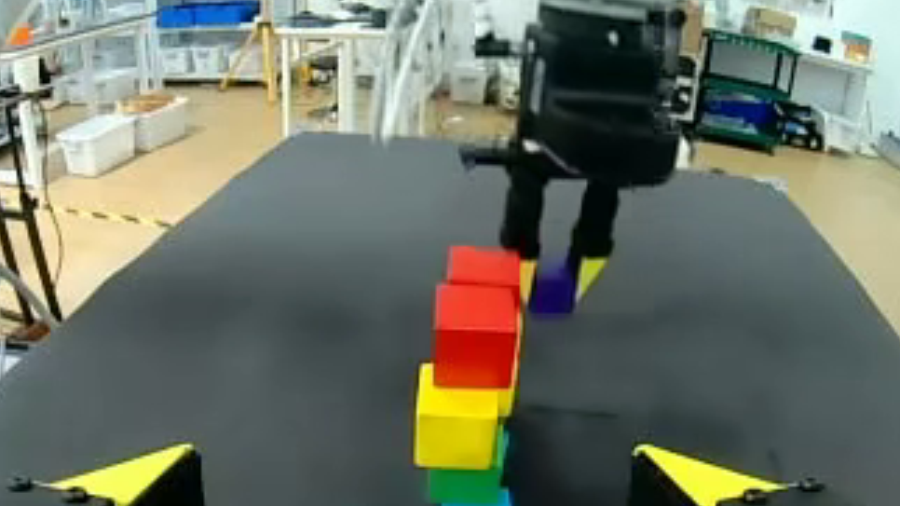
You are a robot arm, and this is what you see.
**Question:** What's the grasp width for the red cube at x=470, y=317 in cm? Leave out the unit.
**Answer:** 2.9

**Question:** Tell me the distance between the camera and the red cube at x=470, y=317. [cm] Leave out the unit.
**Answer:** 21.6

